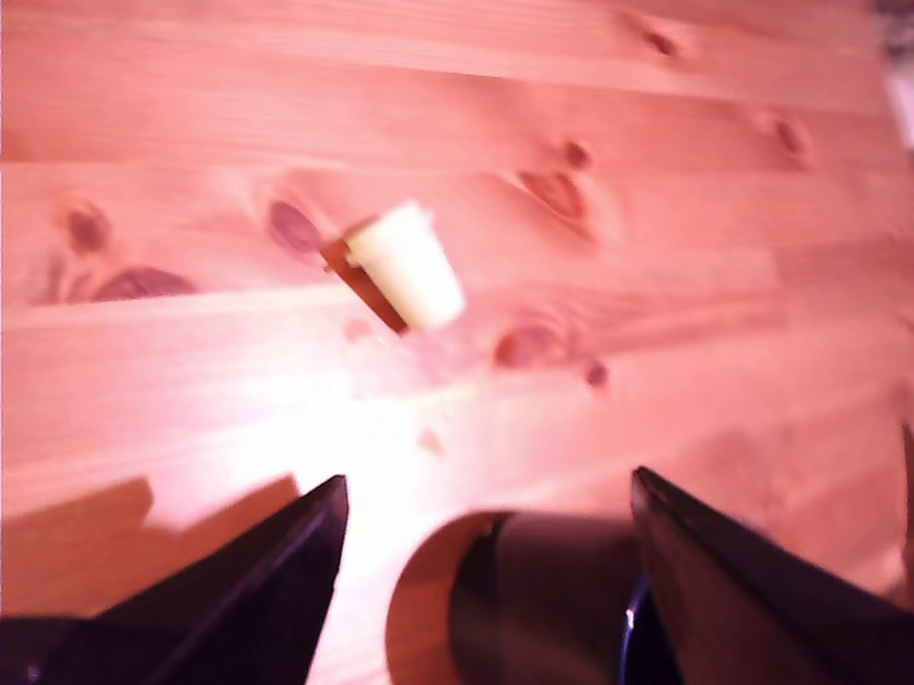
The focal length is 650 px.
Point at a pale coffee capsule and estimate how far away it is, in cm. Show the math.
Position in the image: (406, 263)
Endpoints: (380, 218), (434, 327)
Size in the image = √((434 − 380)² + (327 − 218)²) = 122 px
Actual size ≈ 4.5 cm
Distance = focal length × actual size / size in the image = 650 × 4.5 / 122 = 24.0 cm
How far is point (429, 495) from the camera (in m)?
0.25
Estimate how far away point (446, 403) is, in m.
0.26
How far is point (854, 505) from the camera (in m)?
0.38
